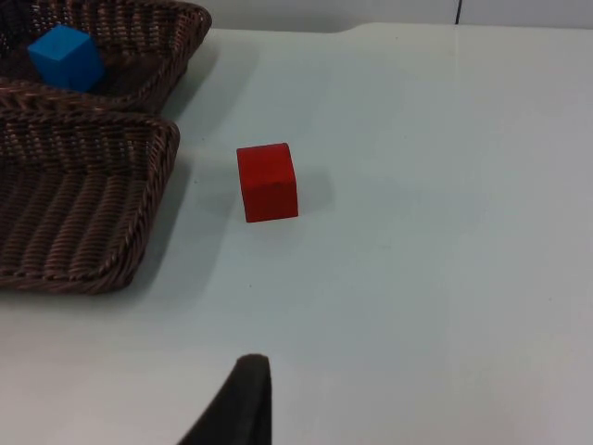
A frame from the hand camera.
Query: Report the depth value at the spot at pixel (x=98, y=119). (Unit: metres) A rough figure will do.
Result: The spot at pixel (x=98, y=119) sits about 0.52 m away.
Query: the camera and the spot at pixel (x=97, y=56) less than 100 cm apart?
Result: yep
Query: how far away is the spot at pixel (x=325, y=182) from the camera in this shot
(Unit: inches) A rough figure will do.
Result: It's roughly 22 in from the lens.
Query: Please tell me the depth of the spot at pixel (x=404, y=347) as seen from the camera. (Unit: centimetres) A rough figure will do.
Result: That's 43 cm.
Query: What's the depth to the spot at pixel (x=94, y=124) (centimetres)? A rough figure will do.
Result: It's about 53 cm away.
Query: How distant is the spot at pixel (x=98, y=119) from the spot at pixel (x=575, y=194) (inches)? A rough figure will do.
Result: It's about 17 in.
